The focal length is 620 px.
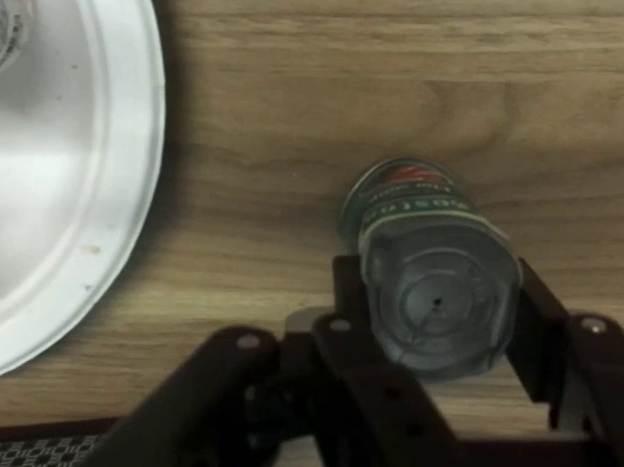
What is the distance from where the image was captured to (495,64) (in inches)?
7.60

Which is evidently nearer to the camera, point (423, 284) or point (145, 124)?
point (423, 284)

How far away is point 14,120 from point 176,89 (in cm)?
5.2

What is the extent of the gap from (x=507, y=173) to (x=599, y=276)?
0.05m

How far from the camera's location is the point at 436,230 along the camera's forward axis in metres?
0.15

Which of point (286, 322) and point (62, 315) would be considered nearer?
point (62, 315)

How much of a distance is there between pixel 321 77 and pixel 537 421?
15.9cm

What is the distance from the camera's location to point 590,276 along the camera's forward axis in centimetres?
22.1

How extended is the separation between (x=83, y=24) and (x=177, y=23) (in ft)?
0.09

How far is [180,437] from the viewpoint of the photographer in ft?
0.31

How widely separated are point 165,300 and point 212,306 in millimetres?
17

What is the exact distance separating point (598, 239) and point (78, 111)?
0.18 metres

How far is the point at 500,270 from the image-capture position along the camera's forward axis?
147 millimetres

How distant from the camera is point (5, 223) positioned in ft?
0.68

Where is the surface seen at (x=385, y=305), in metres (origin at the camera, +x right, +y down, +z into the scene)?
(0.018, 0.017, 0.148)

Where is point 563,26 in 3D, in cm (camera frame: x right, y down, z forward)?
(7.8, -6.5, 18.9)

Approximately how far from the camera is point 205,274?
21.9cm

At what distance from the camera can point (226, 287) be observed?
8.70 inches

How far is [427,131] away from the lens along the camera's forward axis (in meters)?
0.20

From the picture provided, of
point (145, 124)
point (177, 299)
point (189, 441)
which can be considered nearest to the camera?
point (189, 441)

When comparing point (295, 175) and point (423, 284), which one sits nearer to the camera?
point (423, 284)

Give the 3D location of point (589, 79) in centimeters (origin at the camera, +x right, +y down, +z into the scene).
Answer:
(8.9, -5.0, 19.5)

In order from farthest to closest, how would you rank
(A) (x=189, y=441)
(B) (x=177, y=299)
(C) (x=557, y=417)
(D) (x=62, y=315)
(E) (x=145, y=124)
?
(B) (x=177, y=299) > (D) (x=62, y=315) > (E) (x=145, y=124) > (C) (x=557, y=417) > (A) (x=189, y=441)
